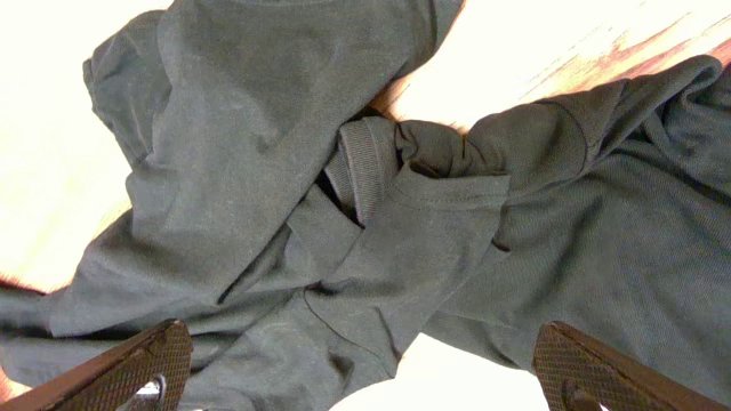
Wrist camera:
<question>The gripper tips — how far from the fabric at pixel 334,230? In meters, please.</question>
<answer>Around 0.114 meters.</answer>
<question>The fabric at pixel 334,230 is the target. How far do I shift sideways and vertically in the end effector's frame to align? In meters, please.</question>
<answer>Left by 0.016 meters, then down by 0.027 meters.</answer>
